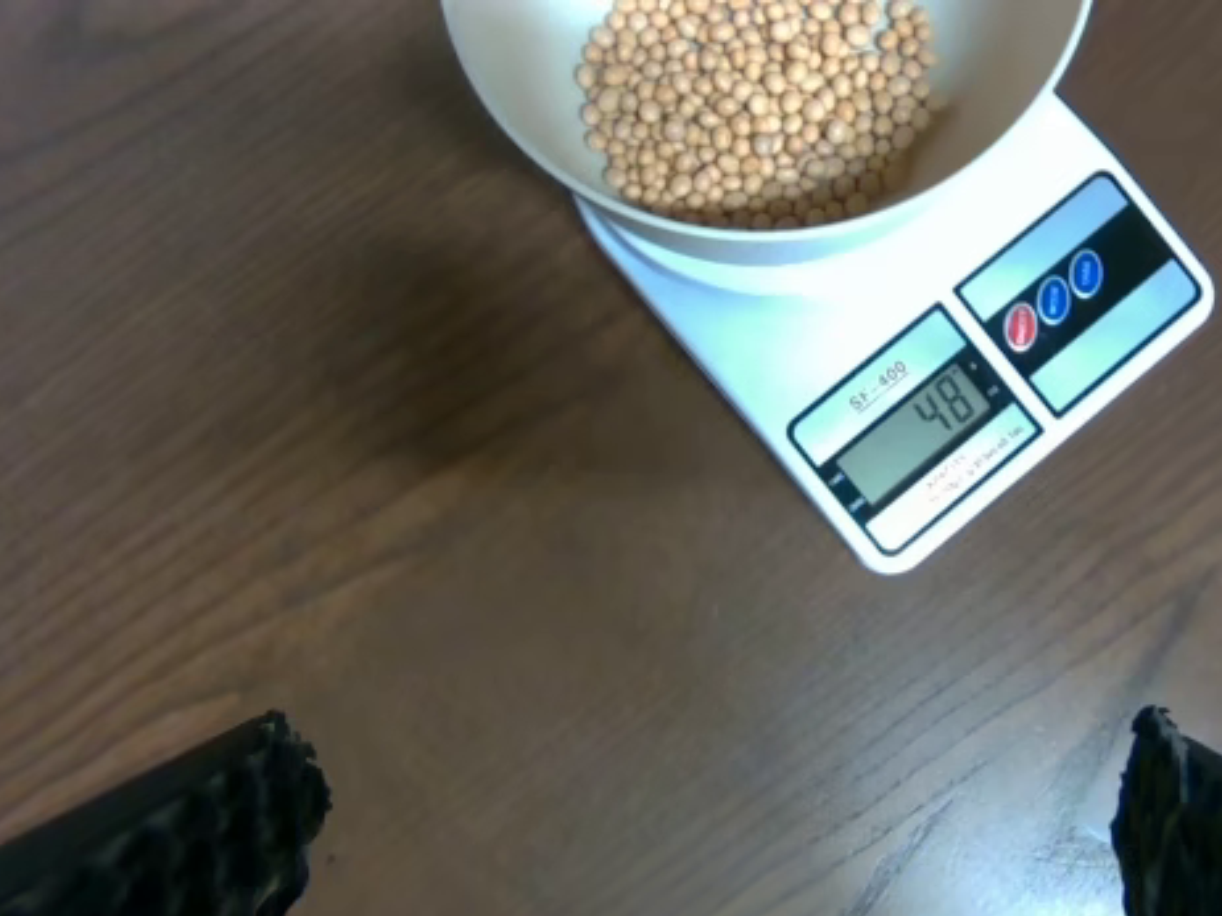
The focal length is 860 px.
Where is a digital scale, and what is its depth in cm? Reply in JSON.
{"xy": [914, 357], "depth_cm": 28.6}
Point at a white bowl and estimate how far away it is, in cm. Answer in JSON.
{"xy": [497, 43], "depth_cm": 23.6}
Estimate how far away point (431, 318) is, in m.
0.314
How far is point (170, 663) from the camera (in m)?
0.299
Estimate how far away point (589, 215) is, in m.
0.295
